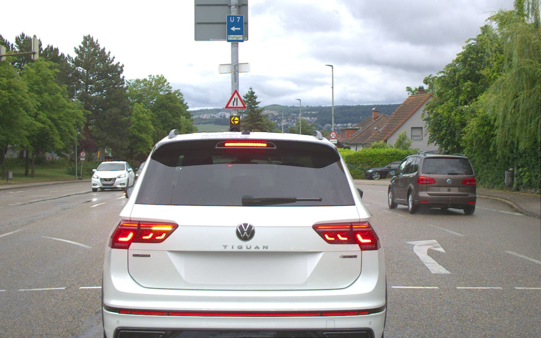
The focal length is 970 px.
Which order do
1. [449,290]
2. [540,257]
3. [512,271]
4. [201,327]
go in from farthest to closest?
[540,257] → [512,271] → [449,290] → [201,327]

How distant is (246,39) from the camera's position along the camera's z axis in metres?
35.6

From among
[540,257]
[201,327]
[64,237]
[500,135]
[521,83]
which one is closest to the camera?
[201,327]

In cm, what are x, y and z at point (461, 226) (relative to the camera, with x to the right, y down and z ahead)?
(428, 133, 2138)

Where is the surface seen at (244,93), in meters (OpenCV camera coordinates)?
(-0.90, -2.65, 35.67)

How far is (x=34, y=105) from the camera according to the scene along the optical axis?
65.7 metres

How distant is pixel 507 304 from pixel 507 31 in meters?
32.1

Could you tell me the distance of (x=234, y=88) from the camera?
35593 millimetres

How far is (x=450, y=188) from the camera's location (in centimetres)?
2430

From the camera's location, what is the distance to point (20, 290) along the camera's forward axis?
428 inches

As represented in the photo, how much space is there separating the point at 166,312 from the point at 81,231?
1422cm

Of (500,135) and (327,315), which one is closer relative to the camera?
(327,315)

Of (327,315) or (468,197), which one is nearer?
(327,315)

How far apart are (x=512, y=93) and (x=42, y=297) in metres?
27.0

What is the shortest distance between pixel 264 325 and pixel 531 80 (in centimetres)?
3001

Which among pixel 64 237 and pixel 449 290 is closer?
pixel 449 290

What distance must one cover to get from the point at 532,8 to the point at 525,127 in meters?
9.27

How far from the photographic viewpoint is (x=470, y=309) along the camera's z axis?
971 cm

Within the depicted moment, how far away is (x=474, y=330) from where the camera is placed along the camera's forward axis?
8.50 meters

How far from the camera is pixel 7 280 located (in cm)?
1178

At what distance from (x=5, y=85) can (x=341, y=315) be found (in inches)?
2465

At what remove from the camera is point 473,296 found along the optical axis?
10.7 metres

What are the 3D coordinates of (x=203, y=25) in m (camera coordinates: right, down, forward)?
(-2.44, -5.16, 35.86)
